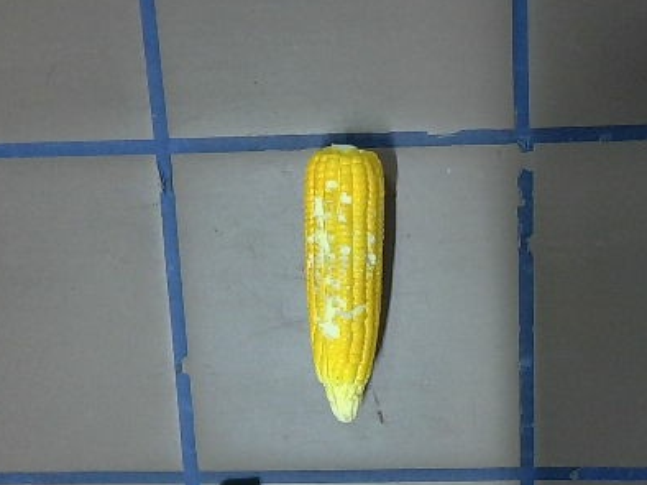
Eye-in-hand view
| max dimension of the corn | 181 mm |
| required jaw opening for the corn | 46 mm |
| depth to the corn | 456 mm |
